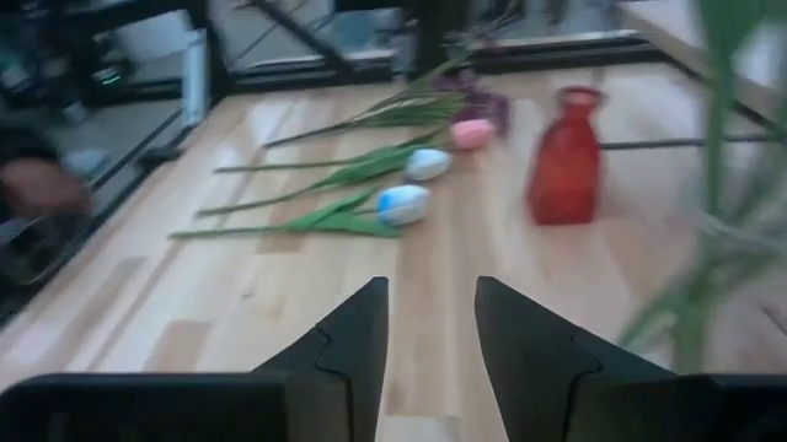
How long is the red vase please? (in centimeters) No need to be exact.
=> Looks like 11 centimetres.
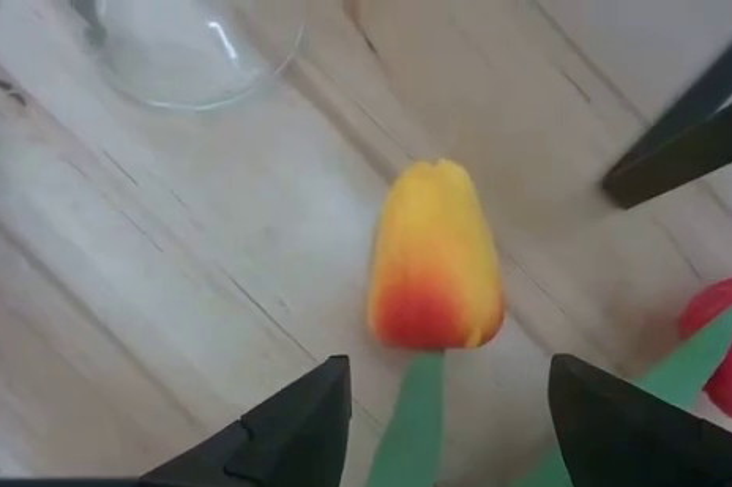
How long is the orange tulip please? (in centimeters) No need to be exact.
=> Looks like 4 centimetres.
